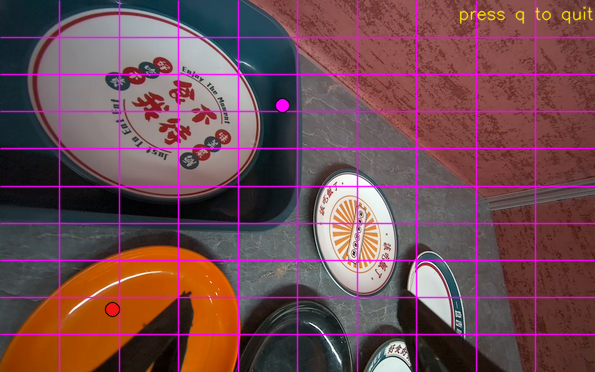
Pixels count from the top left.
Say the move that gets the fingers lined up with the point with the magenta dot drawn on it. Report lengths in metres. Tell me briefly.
0.01m left and 0.05m up in the end effector's frame.
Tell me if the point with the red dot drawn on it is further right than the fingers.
No.
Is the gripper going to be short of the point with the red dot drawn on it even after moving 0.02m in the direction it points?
Yes.
